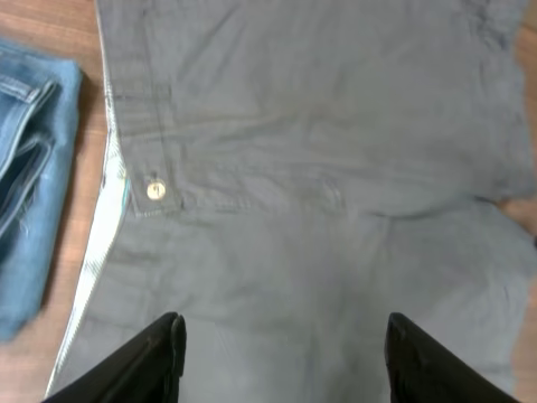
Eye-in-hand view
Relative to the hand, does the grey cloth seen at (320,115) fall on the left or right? right
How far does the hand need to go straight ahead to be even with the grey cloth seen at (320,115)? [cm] 31 centimeters
